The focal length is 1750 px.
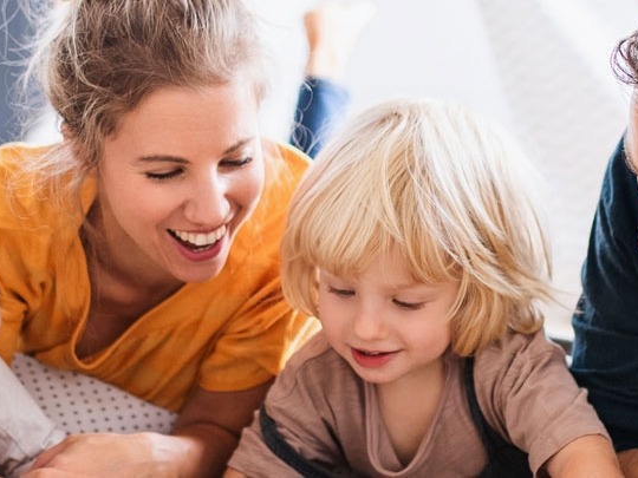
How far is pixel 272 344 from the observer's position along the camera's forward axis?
66.0 inches

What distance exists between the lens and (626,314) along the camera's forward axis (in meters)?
1.51

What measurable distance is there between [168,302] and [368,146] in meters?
0.29

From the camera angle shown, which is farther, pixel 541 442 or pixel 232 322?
pixel 232 322

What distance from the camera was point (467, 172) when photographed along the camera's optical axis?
1.49m

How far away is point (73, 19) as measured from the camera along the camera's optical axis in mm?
1570

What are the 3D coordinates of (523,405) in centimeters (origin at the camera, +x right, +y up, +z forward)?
(17, -14, 147)

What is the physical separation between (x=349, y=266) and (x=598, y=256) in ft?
0.79

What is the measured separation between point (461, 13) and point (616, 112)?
0.56 m

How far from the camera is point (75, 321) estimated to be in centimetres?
169

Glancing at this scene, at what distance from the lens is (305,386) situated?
156 centimetres

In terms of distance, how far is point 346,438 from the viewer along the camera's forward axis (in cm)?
157

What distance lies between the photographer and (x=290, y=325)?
5.56ft

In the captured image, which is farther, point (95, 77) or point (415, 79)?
point (415, 79)

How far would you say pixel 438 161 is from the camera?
1.48 meters

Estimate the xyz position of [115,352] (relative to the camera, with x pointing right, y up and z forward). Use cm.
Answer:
(-20, -11, 169)

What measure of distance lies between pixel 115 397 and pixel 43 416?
0.59 feet

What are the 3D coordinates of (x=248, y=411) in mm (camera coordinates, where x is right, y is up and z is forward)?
(-67, -165, 1671)

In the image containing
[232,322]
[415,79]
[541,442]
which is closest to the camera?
[541,442]

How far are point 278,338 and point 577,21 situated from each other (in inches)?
49.0

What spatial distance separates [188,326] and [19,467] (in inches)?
9.9

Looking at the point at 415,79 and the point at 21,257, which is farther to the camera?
the point at 415,79

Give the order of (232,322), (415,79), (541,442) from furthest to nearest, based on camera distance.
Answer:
(415,79)
(232,322)
(541,442)
